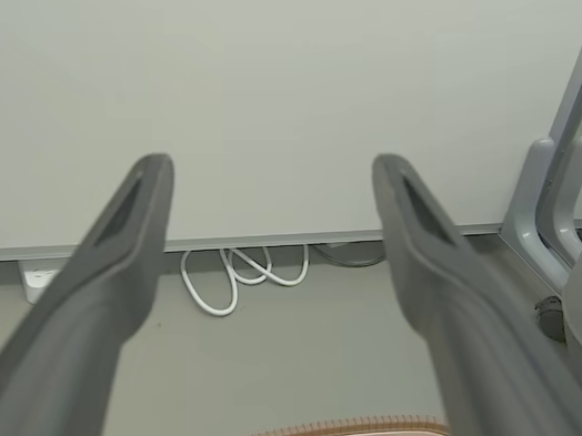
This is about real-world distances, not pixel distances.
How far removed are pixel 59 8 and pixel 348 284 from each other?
1.859 ft

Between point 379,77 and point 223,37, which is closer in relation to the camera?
point 223,37

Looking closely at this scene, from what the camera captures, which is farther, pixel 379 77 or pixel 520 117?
pixel 520 117

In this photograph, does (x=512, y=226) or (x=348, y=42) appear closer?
(x=348, y=42)

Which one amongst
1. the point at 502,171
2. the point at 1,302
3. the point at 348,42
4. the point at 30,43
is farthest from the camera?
the point at 502,171

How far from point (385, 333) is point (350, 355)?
0.07 meters

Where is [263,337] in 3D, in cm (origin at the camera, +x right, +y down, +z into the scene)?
(-3.6, 15.9, 76.4)

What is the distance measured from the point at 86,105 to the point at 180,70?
0.12 metres

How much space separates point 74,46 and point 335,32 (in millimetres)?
305

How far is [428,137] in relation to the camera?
2.516 ft

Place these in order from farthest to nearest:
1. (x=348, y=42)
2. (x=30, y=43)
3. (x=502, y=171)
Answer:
1. (x=502, y=171)
2. (x=348, y=42)
3. (x=30, y=43)

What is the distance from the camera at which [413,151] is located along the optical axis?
0.78 metres

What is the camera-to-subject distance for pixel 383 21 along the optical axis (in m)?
0.65

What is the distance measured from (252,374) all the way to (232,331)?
2.89 inches

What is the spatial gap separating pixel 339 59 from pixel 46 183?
0.40 metres

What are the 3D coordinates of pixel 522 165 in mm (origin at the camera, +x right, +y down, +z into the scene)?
(363, -82, 844)

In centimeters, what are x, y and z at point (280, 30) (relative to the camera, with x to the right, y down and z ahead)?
(-1.2, -22.4, 62.4)

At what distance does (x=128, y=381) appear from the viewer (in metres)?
0.69

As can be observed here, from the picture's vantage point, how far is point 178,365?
71.4 cm

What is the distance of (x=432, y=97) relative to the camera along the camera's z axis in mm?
728

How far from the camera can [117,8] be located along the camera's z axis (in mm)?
569

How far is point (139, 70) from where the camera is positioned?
0.62 metres

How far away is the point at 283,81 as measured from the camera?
666 millimetres
